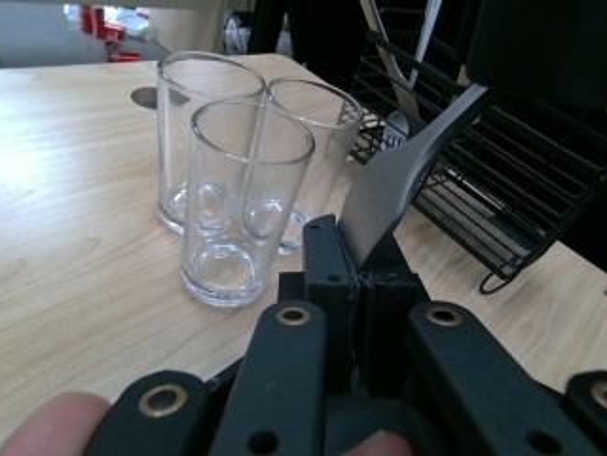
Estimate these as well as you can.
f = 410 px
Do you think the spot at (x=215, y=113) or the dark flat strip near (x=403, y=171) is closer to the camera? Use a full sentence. Of the spot at (x=215, y=113) and the dark flat strip near (x=403, y=171), the one in front from the camera's view is the dark flat strip near (x=403, y=171).
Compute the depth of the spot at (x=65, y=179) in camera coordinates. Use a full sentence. The spot at (x=65, y=179) is at a depth of 303 mm.
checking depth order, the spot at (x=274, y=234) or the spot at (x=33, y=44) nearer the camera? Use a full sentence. Comparing the spot at (x=274, y=234) and the spot at (x=33, y=44), the smaller distance from the camera belongs to the spot at (x=274, y=234).
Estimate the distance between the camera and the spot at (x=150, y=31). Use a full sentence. From the viewpoint of this photo, the spot at (x=150, y=31) is 2187 mm away.
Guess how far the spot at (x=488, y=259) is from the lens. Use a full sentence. In this image, the depth of the spot at (x=488, y=259) is roughly 315 mm.
